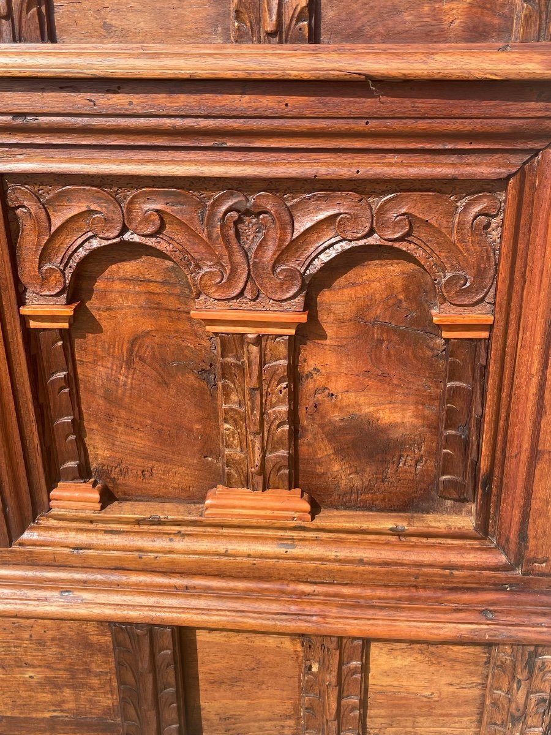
the arched recess at column 370, row 385 - width: 12.9 cm
depth to the carved column at column 256, row 415: 83.5 cm
the carved frieze at column 258, row 240 length: 39.6 cm
distance camera to the molded base block at column 257, row 504: 86.1 cm
the arched recess at column 370, row 385 camera distance: 83.4 cm
object length the arched recess at column 370, row 385: 23.4 cm
